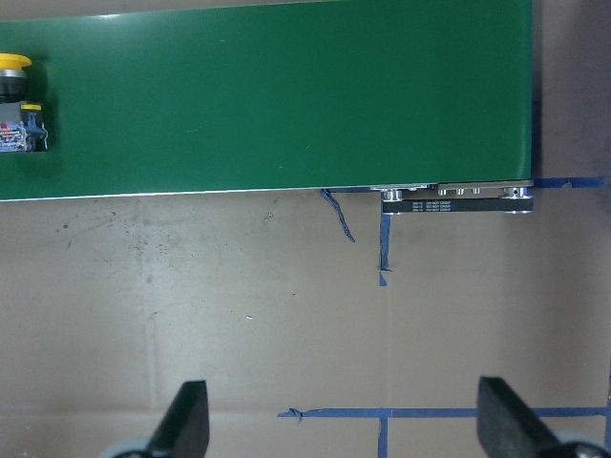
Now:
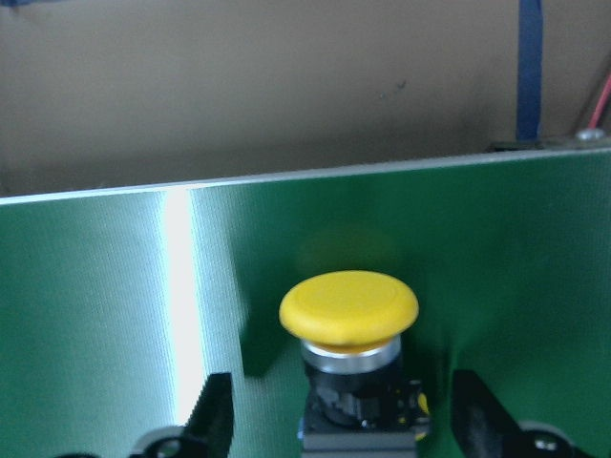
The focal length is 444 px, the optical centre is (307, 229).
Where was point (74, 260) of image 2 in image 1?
[180, 42]
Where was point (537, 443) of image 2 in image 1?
on the gripper
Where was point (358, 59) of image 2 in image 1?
out of view
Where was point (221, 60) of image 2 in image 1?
out of view
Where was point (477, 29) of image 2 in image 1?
out of view
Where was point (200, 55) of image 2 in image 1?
out of view
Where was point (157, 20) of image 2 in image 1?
out of view
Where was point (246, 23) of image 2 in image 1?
out of view
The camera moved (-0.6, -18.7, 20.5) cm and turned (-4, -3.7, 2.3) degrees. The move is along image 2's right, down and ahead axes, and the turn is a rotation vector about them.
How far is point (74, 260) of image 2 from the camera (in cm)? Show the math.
Same point in image 1: (180, 42)
Lens distortion: small
Without the rotation = (180, 42) rotated by (4, 3.7, -2.3) degrees = (199, 13)
Shift in y = 13 − 260 = -247 px
Pixels from centre = 13 − 229 = -216 px
Depth = (focal length × move down − pixels from centre × move ahead) / shift = (444 × (-18.7) − (-216) × 20.5) / (-247) = (-8302.8 − (-4428)) / (-247) = -3874.8 / (-247) = 15.7 cm
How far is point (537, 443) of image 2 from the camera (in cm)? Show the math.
Same point in image 1: it moves with the camera, so can't triangulate
Depth ≈ 10.3 cm
